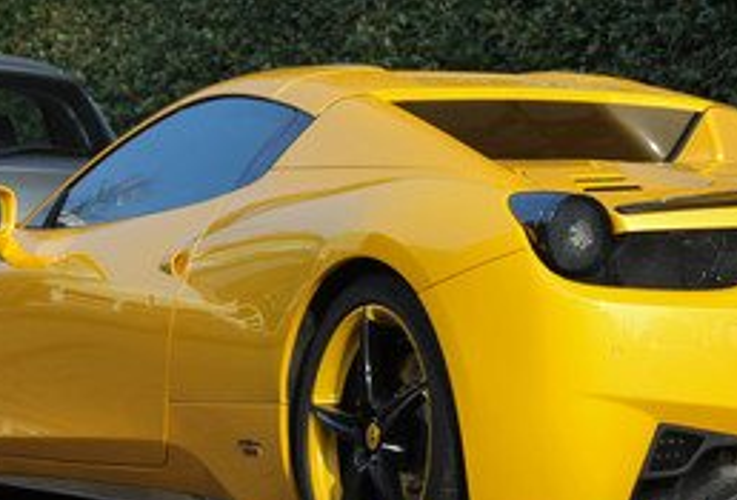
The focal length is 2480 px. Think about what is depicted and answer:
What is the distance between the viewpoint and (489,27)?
15004 mm

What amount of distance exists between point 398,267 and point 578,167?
0.66 meters

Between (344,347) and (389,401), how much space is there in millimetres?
218

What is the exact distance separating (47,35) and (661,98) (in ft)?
45.8

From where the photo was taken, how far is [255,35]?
700 inches

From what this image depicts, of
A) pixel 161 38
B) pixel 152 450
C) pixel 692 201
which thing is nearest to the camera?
pixel 692 201

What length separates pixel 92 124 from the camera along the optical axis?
34.2 ft

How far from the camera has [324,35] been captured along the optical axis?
667 inches

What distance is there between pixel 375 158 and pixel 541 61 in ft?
26.7

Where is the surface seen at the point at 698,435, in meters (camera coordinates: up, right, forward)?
(-0.42, 0.74, 5.54)

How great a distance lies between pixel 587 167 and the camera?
20.7 ft

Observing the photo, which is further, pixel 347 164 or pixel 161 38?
pixel 161 38

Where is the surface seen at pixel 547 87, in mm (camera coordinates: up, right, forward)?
(464, 509, 7058)

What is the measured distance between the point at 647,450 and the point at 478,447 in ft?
1.28

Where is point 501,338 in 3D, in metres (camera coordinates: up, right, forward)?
(-0.20, 0.30, 5.59)

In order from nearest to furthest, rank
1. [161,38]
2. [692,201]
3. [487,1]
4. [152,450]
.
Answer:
1. [692,201]
2. [152,450]
3. [487,1]
4. [161,38]

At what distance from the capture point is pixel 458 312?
5698 millimetres

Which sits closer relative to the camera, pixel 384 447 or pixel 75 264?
pixel 384 447

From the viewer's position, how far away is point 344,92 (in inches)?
267

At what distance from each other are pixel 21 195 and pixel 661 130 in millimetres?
3528

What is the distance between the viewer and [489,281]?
5625mm

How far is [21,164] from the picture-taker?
995 cm

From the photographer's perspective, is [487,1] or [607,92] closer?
[607,92]
